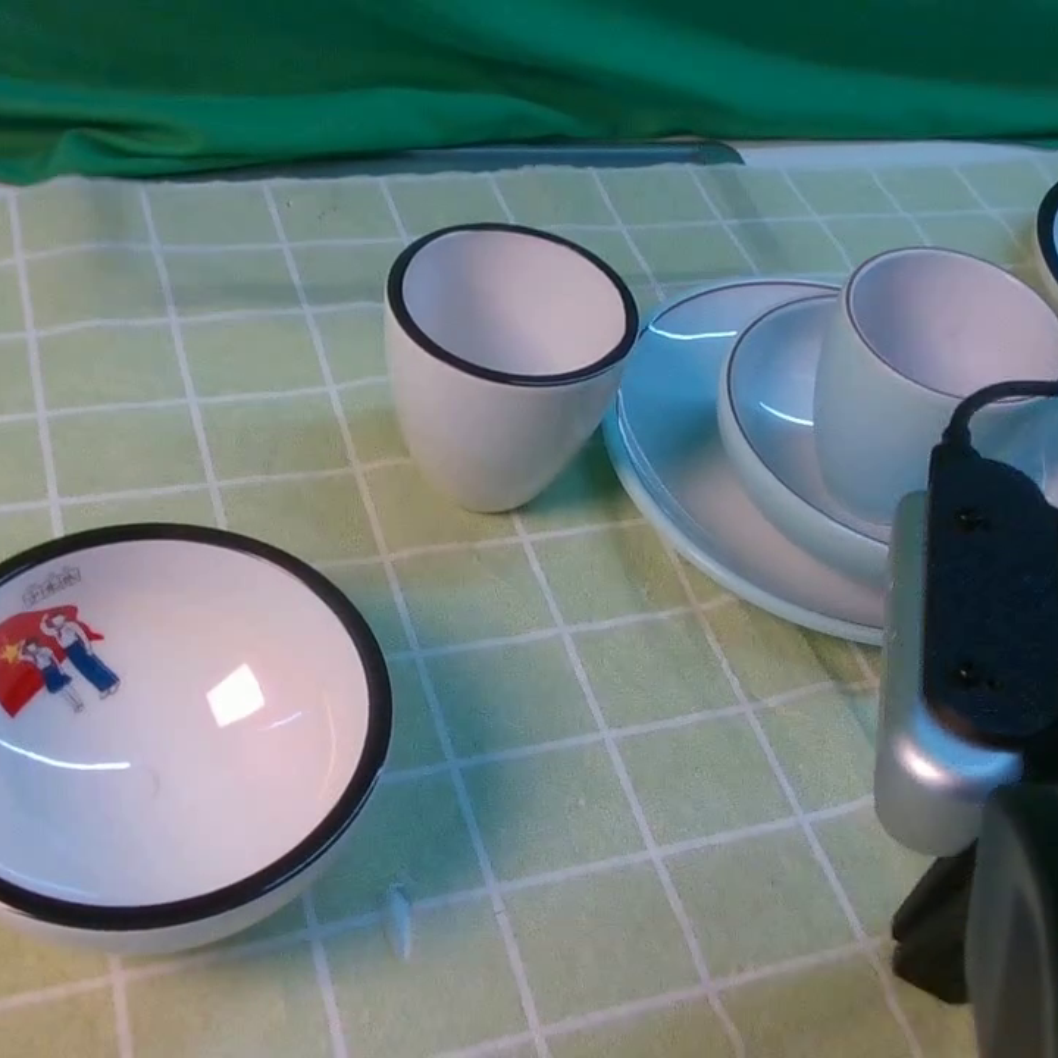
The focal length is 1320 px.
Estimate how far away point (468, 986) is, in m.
0.34
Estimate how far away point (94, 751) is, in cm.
35.2
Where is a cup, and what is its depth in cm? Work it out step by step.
Position in the image: (512, 318)
Edge pixels: (512, 225), (512, 507)
Span in the image = 507 − 225 = 282 px
Physical span ≈ 9.2 cm
Depth = focal length × physical span ÷ span in the image = 1320 × 9.2 ÷ 282 = 43.1 cm
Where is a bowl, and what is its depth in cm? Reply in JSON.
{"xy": [140, 725], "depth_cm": 36.0}
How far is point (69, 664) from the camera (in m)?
0.36
